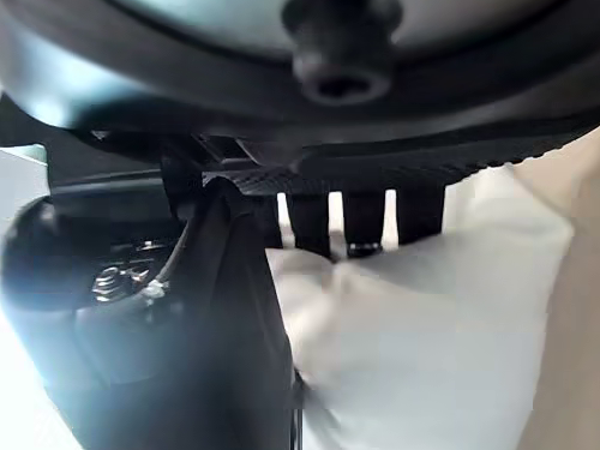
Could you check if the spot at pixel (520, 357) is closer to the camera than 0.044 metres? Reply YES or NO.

NO

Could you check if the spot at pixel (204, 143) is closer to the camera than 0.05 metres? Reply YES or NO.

NO

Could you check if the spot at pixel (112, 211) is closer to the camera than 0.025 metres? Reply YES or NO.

NO

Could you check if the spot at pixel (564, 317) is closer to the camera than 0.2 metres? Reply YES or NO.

YES

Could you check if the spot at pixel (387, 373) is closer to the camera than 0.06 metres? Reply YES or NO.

NO

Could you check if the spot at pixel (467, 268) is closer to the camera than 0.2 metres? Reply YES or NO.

YES

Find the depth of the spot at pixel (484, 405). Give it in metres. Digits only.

0.106

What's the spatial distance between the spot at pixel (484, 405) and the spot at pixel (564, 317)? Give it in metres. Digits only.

0.038

